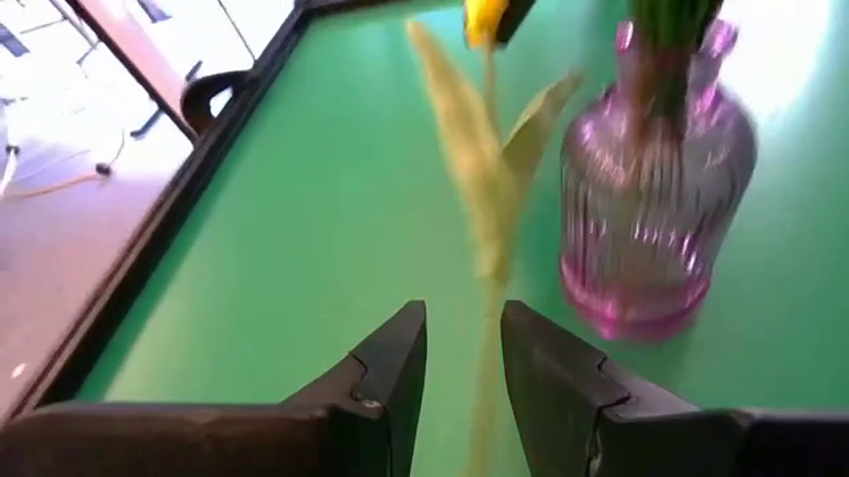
Operator: Where is the vase @ column 658, row 167 relative to my fingertips, in my own frame?
Robot: Right 2.4 inches, up 1.3 inches, forward 1.3 inches
